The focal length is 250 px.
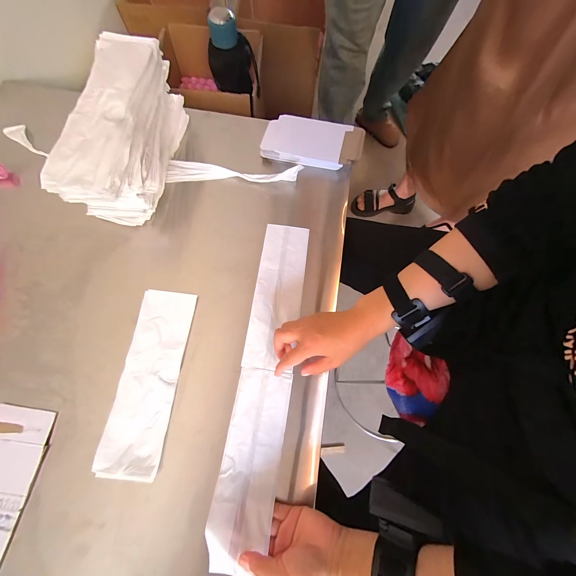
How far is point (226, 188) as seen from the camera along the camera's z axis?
49.4 cm

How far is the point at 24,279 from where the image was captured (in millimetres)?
424

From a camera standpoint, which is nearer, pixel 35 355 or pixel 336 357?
pixel 336 357

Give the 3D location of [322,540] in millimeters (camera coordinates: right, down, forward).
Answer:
(37, 270, 269)

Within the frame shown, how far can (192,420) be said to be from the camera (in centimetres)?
35.6

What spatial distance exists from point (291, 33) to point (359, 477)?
140.4 cm

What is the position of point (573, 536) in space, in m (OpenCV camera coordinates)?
(0.264, 0.231, 0.233)

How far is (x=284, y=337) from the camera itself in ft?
1.11

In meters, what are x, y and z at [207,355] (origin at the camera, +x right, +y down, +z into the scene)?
(-0.121, 0.102, 0.380)

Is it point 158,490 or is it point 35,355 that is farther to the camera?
point 35,355

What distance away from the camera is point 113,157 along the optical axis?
34.3cm

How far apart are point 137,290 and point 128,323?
0.177 ft

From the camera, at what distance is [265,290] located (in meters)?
0.42

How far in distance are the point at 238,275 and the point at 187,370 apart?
0.17m

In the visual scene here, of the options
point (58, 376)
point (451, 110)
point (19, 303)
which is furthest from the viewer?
point (451, 110)

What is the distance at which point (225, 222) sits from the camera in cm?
46.3

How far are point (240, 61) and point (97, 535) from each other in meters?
0.98

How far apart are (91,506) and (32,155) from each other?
2.070ft

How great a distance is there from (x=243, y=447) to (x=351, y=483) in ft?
1.73

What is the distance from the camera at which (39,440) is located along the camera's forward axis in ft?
1.14

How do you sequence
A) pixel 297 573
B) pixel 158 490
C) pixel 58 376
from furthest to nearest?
pixel 58 376 → pixel 158 490 → pixel 297 573

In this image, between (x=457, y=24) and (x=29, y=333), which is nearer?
(x=29, y=333)

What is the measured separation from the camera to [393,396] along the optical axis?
1.343 feet
